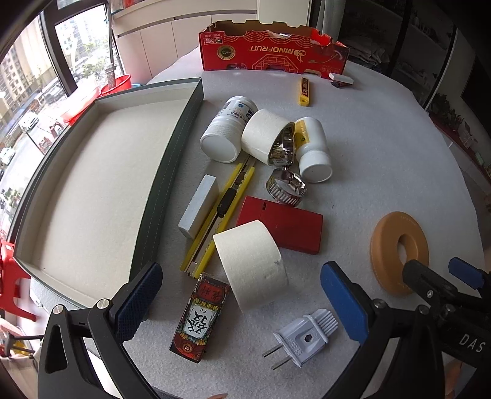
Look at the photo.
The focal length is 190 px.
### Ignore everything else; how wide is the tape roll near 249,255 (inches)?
1.1 inches

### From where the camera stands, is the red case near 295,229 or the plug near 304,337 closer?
the plug

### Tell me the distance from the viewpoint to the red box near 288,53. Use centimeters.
25.6 centimeters

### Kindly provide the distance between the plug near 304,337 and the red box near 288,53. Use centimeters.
41.3 centimeters

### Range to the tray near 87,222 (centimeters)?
14.8 centimeters

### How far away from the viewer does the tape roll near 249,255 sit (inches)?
3.6 inches

